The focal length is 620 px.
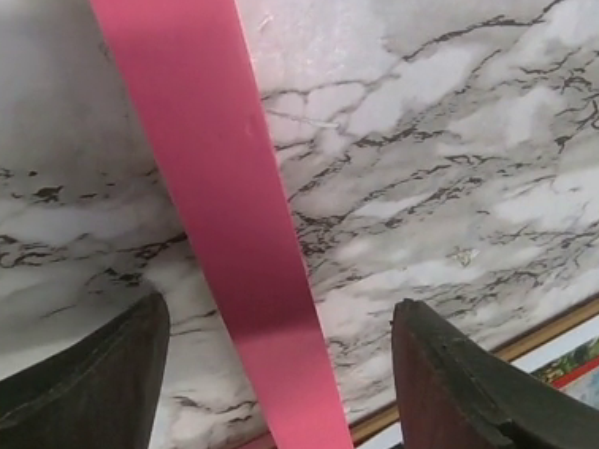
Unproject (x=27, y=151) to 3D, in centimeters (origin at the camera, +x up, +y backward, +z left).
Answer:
(1.4, -11.8, 5.1)

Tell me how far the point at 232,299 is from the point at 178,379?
4.4 centimetres

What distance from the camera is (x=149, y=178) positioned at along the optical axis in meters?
0.13

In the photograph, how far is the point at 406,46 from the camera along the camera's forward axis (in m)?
0.14

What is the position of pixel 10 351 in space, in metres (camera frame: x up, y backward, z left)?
(-0.029, -0.142, 0.066)

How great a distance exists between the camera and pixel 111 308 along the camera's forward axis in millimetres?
146

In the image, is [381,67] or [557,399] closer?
[557,399]

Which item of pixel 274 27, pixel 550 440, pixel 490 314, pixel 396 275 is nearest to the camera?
pixel 550 440

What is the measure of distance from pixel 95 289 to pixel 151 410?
0.03 m

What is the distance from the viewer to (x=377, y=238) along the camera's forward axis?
0.17m

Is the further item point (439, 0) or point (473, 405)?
point (439, 0)

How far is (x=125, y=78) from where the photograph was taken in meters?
0.10

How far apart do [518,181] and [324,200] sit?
62 mm

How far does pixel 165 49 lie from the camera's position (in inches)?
4.03

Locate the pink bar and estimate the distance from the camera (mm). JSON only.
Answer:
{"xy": [181, 86], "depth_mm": 106}

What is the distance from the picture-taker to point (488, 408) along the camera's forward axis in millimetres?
81

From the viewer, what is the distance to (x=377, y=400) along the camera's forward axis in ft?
0.69
